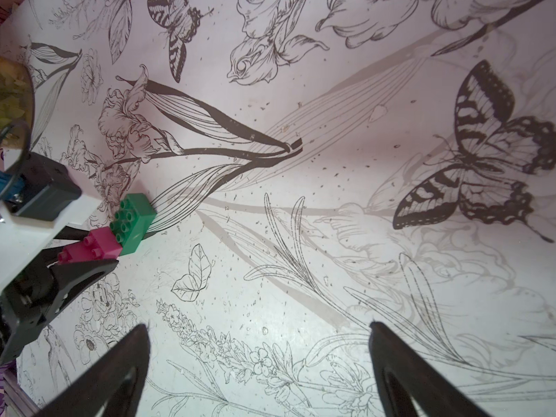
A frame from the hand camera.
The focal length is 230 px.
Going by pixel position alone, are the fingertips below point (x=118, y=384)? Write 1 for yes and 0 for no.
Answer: 0
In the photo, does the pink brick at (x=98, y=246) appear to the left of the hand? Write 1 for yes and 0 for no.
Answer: 1
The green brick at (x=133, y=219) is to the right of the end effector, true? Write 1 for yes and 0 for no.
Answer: 0
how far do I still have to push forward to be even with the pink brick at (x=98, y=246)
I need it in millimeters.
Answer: about 138 mm
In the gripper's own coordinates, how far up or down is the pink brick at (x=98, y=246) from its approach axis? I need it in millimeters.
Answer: 60 mm down
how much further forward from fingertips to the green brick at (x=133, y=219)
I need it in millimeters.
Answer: about 150 mm
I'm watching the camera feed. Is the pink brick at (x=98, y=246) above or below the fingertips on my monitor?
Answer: above
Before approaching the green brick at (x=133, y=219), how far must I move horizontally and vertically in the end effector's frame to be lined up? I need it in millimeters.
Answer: 134 mm to the left and 36 mm down
